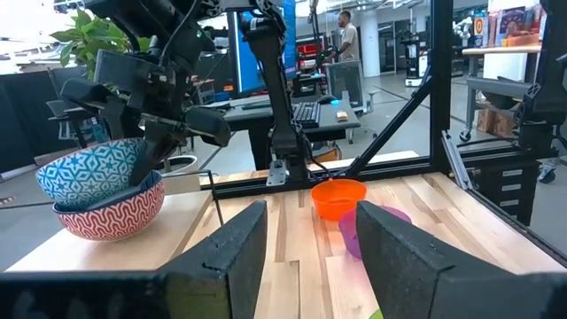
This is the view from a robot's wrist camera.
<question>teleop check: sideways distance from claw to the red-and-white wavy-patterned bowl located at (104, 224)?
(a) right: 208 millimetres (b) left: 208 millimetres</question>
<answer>b</answer>
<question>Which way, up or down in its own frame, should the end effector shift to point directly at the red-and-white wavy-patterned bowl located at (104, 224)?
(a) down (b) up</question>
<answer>a</answer>
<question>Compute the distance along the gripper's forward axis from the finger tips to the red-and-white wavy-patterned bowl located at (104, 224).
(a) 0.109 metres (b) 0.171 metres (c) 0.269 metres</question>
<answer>b</answer>
